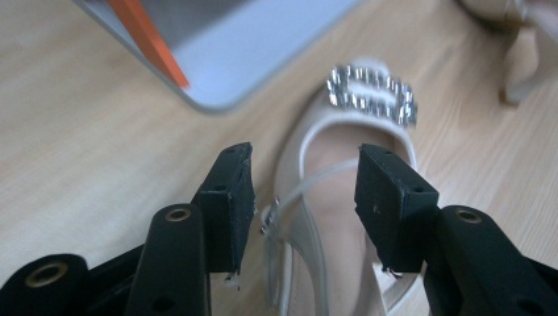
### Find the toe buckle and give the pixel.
373,94

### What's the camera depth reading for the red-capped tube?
Not in view.

